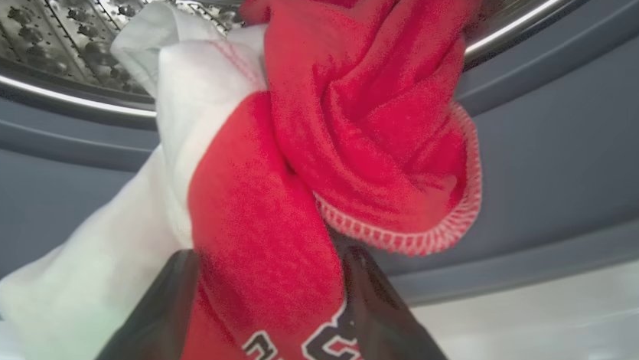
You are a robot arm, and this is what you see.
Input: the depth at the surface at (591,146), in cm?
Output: 10.5 centimetres
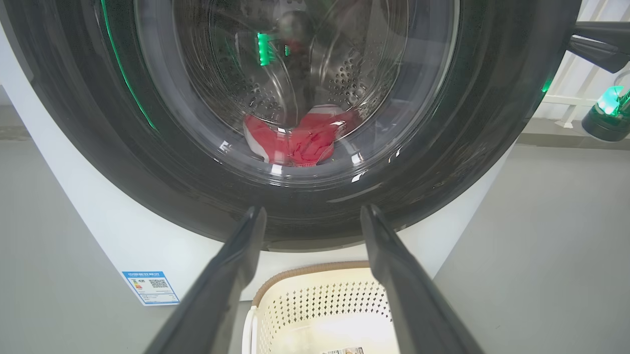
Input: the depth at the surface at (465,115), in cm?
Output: 26.4 centimetres
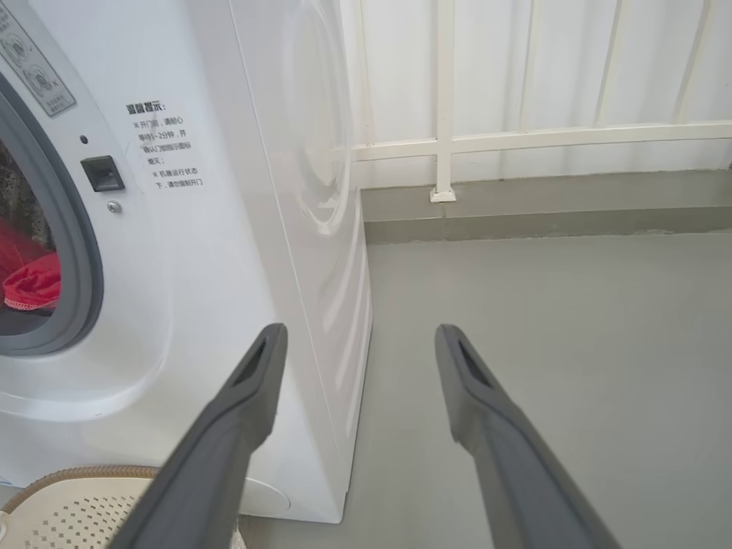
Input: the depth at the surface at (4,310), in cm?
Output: 36.8 centimetres
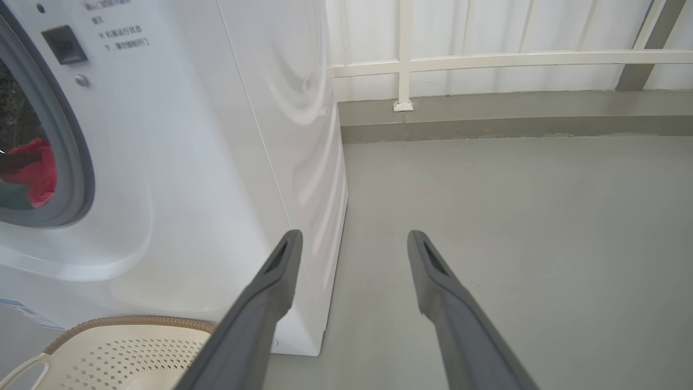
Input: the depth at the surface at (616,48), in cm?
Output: 94.5 centimetres
